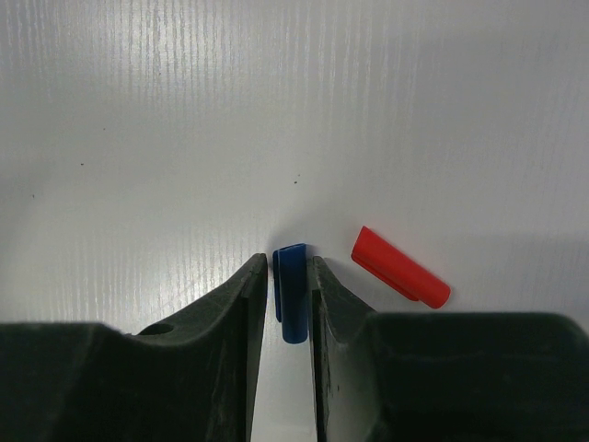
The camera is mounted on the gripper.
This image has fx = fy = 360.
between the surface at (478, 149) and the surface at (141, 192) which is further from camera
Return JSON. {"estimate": "surface at (141, 192)"}
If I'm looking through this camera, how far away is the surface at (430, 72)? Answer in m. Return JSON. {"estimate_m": 0.131}
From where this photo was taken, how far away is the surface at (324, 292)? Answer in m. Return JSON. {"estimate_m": 0.100}
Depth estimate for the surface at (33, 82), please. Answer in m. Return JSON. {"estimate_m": 0.157}
